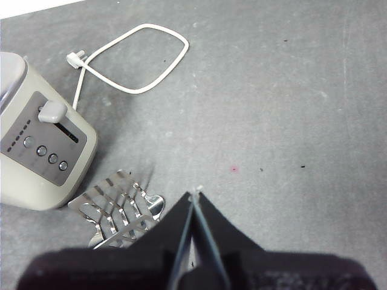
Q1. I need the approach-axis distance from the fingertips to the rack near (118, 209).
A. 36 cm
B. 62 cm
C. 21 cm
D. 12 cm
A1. C. 21 cm

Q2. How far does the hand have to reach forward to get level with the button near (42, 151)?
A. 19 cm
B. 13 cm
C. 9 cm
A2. A. 19 cm

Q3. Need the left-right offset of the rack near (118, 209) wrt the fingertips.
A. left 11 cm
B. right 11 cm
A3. A. left 11 cm

